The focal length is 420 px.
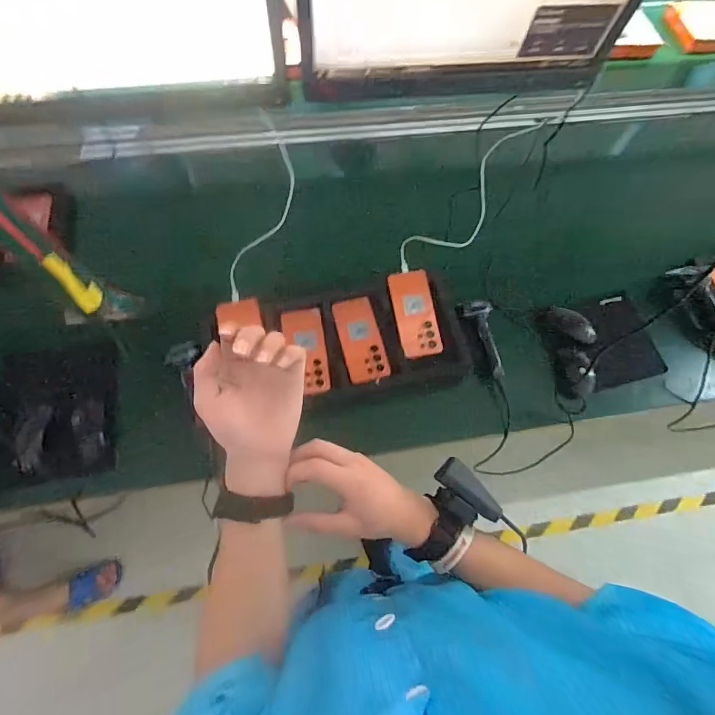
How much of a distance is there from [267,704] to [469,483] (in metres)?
0.248

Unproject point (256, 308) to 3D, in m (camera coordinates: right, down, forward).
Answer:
(-0.189, -0.093, 0.788)

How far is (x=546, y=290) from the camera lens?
87.8 centimetres

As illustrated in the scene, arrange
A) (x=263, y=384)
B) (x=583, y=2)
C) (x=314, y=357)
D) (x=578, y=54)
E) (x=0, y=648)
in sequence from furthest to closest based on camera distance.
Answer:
(x=0, y=648), (x=314, y=357), (x=578, y=54), (x=583, y=2), (x=263, y=384)

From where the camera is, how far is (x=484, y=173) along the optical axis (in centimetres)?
74.2

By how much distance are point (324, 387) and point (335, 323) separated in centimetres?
12.7

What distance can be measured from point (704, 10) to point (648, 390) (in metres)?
1.165

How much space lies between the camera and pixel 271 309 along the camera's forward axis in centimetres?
79.2

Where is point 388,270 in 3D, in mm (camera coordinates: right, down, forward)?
(61, -173, 838)

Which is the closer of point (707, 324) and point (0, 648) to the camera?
point (707, 324)

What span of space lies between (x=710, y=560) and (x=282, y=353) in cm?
66.5

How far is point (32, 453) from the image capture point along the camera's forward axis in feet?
2.358

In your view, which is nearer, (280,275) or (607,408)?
(280,275)

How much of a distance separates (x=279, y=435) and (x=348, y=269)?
0.513 meters

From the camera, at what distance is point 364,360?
30.86 inches

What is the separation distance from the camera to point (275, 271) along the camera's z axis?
2.607 ft

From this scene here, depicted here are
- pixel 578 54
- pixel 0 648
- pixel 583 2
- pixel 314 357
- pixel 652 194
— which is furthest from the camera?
pixel 652 194

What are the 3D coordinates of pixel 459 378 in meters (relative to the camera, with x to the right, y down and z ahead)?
(0.209, 0.044, 0.867)

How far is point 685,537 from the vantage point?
611 mm

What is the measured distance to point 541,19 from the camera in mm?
454

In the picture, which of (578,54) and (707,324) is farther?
(707,324)

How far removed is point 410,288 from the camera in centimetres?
83.1

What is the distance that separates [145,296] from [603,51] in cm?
84.4
